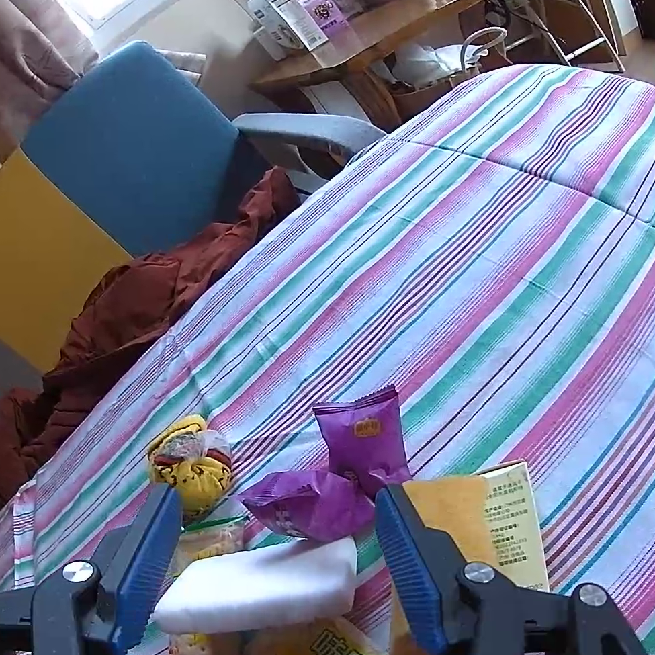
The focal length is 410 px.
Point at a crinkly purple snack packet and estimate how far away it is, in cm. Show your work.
Position in the image: (362, 431)
Edges: (329, 455), (402, 435)
Apparent size = sqrt((402 - 329)^2 + (455 - 435)^2) = 76 px
Physical size ≈ 3.8 cm
Distance from the camera = focal length * physical size / apparent size = 410 * 3.8 / 76 = 20.5 cm
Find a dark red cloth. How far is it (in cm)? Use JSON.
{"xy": [146, 295], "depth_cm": 53.6}
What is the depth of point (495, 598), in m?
0.063
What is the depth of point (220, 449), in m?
0.284
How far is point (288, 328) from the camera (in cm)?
33.2
